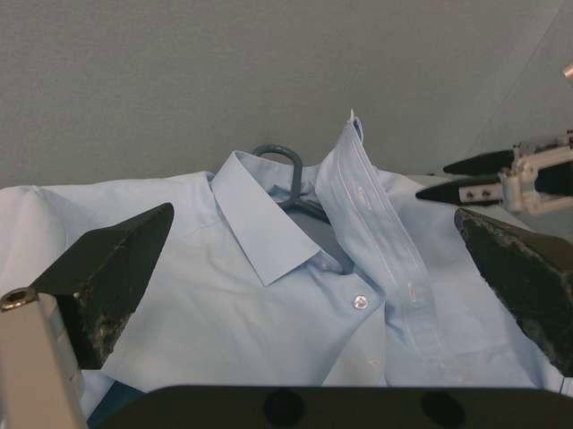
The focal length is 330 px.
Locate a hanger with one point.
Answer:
(295, 177)

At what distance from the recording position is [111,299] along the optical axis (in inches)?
4.14
